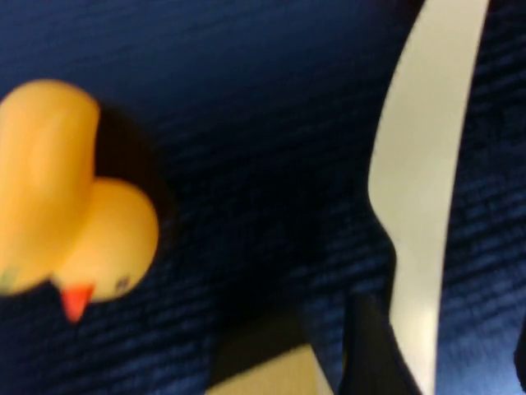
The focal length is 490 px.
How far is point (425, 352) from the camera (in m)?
0.16
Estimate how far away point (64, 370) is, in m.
0.17
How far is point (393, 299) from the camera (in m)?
0.16
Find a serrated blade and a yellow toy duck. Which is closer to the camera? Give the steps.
Serrated blade: at (415, 152), depth ≈ 15.8 cm
Yellow toy duck: at (52, 185), depth ≈ 12.6 cm
Depths: 12.6 < 15.8
Closer to the camera: yellow toy duck
